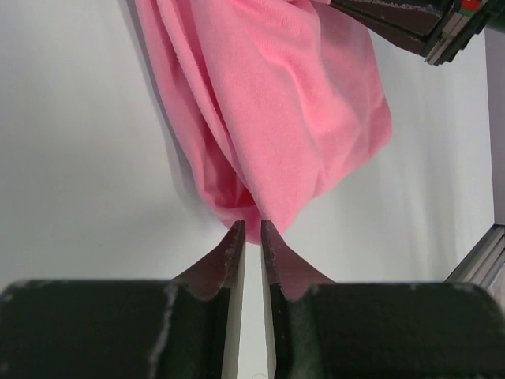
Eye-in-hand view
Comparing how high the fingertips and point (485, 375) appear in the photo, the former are higher.
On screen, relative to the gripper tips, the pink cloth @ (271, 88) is higher.
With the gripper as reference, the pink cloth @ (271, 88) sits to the right.
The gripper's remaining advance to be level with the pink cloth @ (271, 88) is 7.5 centimeters.
